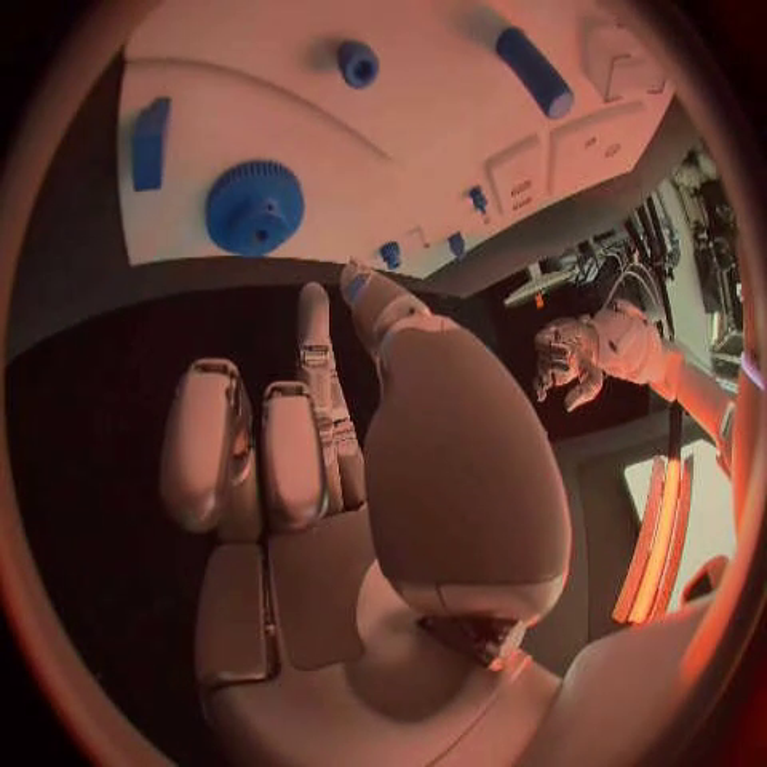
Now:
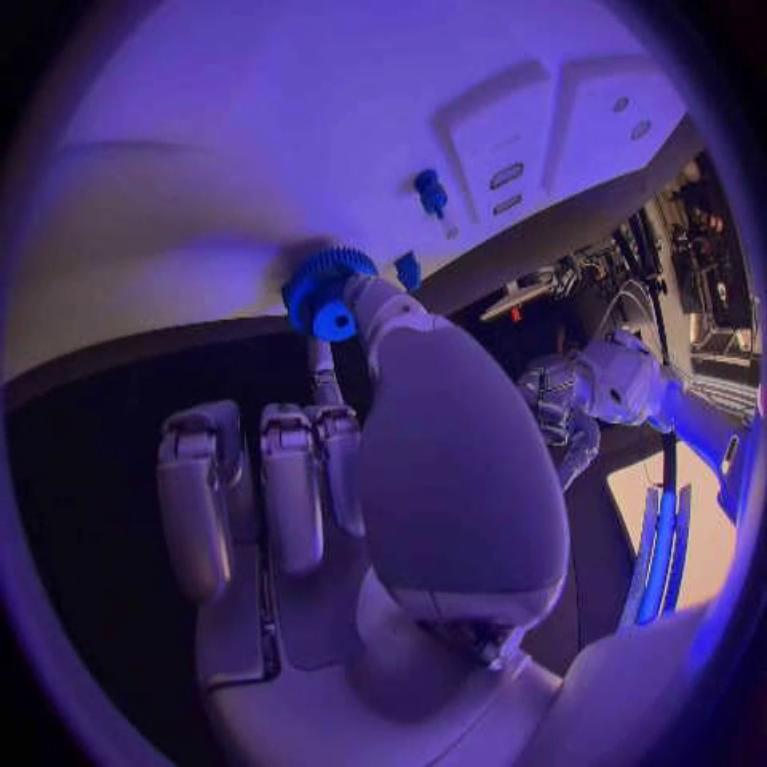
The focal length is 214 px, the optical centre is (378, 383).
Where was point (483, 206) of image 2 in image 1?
[507, 205]
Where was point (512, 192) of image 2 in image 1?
[525, 196]
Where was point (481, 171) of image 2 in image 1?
[506, 187]
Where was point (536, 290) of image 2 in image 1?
[558, 276]
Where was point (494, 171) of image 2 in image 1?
[514, 186]
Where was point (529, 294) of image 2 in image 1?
[552, 281]
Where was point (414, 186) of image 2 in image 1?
[469, 194]
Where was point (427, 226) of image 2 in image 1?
[473, 216]
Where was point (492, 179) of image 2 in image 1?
[513, 190]
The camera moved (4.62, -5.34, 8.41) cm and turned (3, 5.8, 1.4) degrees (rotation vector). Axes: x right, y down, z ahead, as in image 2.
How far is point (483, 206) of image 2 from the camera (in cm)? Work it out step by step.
In image 1: (507, 205)
Lens distortion: too large to triangulate
Depth ≈ 12.0 cm
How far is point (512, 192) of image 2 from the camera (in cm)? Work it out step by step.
In image 1: (525, 196)
Lens distortion: too large to triangulate
Depth ≈ 10.9 cm
